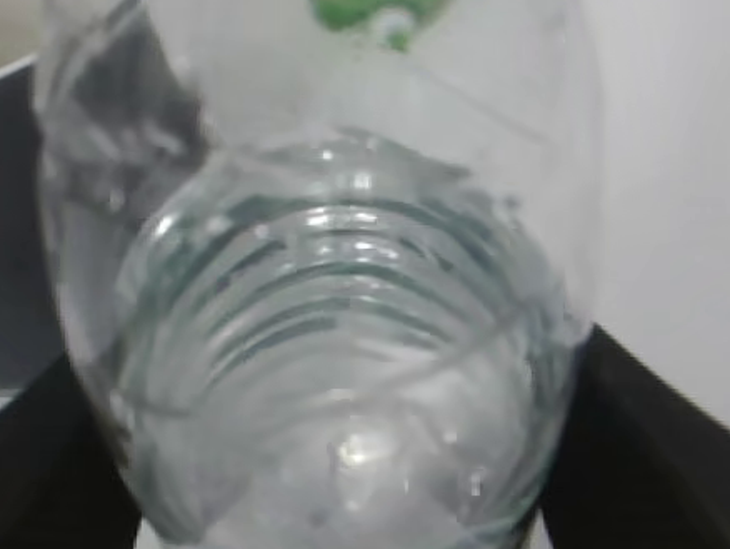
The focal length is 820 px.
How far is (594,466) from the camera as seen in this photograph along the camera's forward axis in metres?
0.10

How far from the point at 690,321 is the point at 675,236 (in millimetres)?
31

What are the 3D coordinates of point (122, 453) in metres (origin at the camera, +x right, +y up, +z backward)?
(-0.030, -0.022, -0.105)

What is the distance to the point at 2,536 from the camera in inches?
2.75

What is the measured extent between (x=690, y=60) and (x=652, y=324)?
0.12 meters

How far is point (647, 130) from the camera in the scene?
27.2 centimetres

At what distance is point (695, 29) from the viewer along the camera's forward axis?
306mm

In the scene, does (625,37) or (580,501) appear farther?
(625,37)

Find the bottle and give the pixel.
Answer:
[325, 262]

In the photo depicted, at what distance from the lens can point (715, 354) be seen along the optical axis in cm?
21.3

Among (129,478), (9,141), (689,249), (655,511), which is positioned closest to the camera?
(655,511)

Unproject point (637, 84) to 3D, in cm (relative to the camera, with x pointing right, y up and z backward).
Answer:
(9.7, 6.8, -29.0)

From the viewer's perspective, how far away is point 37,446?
83mm

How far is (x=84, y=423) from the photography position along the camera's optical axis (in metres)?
0.09

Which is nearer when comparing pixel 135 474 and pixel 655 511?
pixel 655 511

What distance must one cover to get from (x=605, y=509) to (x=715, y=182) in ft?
0.61

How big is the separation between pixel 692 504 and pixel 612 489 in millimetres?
18

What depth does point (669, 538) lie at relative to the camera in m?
0.08
